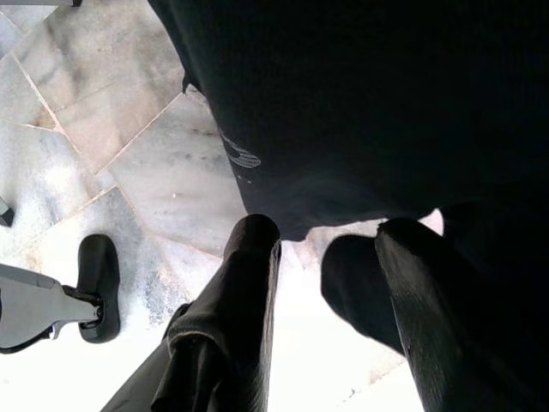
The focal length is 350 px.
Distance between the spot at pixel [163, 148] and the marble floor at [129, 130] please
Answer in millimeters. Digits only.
71
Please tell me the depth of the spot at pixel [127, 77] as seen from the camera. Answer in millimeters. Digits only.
620
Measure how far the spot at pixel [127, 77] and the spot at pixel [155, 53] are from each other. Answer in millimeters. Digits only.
67
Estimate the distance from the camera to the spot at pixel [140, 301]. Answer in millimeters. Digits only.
596
